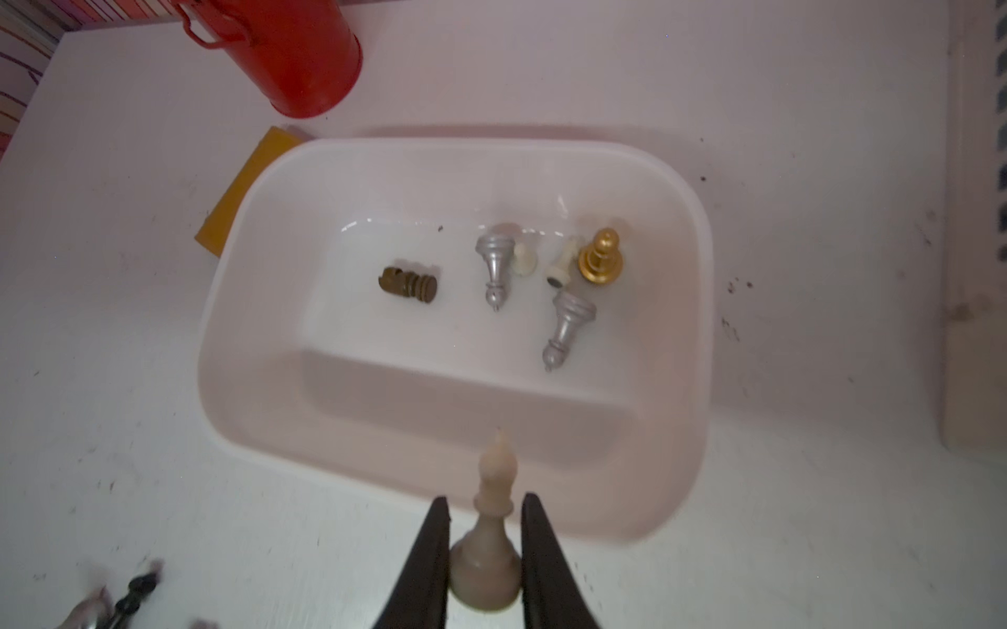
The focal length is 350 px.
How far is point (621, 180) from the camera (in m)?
0.18
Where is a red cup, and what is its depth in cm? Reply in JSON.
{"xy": [291, 42], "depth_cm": 25.9}
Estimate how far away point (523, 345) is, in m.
0.22
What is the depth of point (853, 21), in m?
0.23
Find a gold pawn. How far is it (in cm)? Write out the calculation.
Pixel: (599, 260)
Opposite edges: (595, 234), (604, 284)
Size in the image = √((604 − 595)² + (284 − 234)²) = 51 px
True size ≈ 2.8 cm
Distance from the camera = focal length × true size ÷ size in the image = 350 × 2.8 ÷ 51 = 19.2 cm
